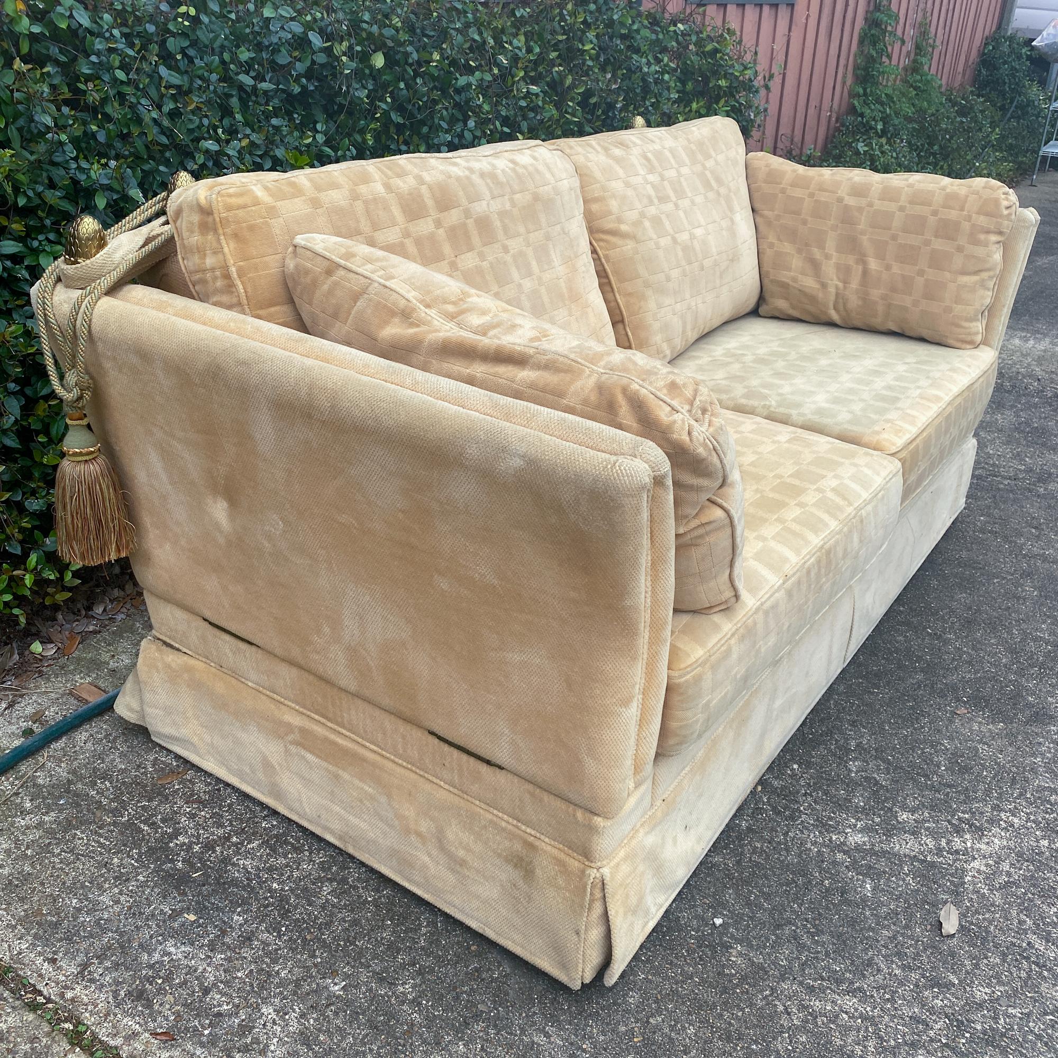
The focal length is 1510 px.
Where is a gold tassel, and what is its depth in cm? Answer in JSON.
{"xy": [89, 500], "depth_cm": 228.0}
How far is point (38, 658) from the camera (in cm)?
287.0
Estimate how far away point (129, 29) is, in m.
2.742
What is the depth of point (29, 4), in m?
2.592
